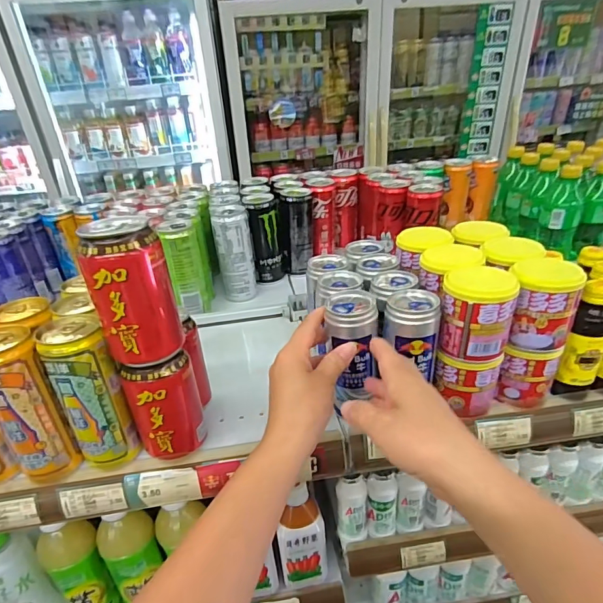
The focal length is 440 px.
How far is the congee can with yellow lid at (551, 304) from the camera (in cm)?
43.3
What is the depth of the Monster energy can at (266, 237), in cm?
76.8
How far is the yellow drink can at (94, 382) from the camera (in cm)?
41.2
